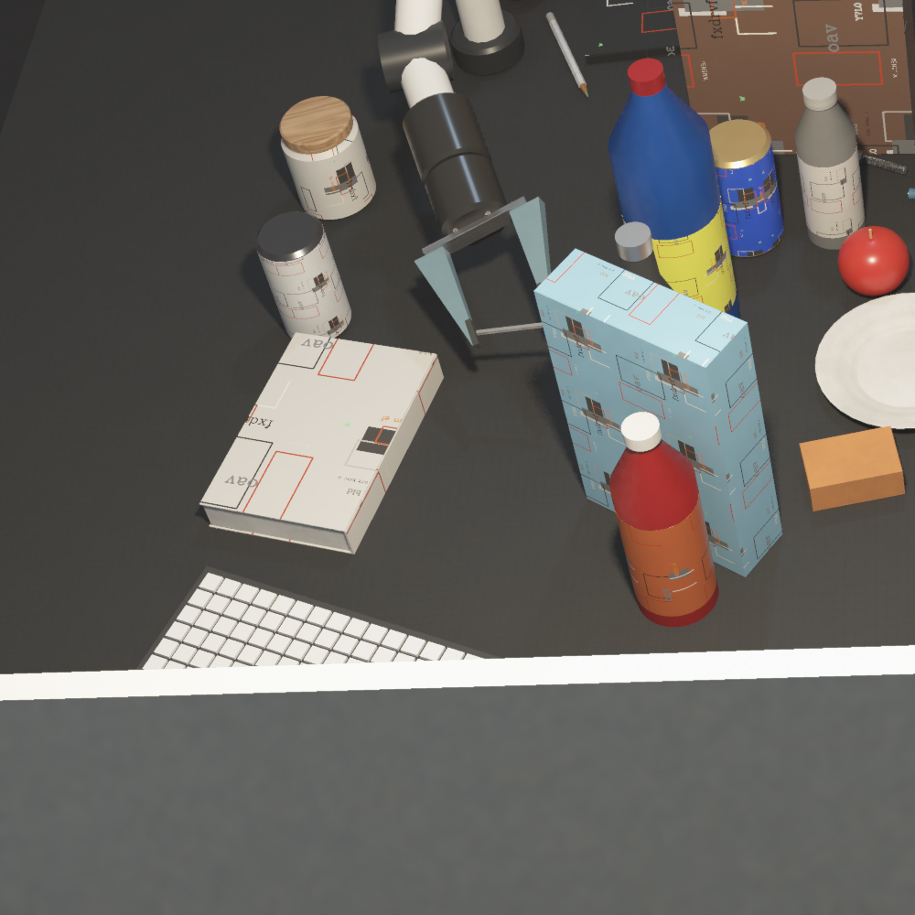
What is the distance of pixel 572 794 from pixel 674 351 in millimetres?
466

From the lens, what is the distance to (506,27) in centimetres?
257.0

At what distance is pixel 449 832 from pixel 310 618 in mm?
543

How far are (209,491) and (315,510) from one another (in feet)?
0.35

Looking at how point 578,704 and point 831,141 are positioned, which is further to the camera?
point 831,141

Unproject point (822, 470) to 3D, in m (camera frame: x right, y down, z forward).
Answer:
(0.311, 0.011, 2.095)

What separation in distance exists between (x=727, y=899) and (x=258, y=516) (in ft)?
2.34

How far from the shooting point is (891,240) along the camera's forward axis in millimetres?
2224

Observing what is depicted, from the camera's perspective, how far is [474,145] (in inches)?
88.75

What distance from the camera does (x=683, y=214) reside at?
6.952ft

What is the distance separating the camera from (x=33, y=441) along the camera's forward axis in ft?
7.74

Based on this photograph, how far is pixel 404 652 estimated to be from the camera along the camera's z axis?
2.08 m

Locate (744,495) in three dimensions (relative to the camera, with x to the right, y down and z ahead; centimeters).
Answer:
(23.6, 3.1, 201.5)

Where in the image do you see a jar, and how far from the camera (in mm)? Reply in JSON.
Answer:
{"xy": [327, 157], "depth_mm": 2412}

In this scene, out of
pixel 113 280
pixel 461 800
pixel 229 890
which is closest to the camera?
pixel 461 800

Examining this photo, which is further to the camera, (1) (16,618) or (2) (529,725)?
(1) (16,618)

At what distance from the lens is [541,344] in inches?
90.78

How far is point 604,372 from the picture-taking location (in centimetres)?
199.3
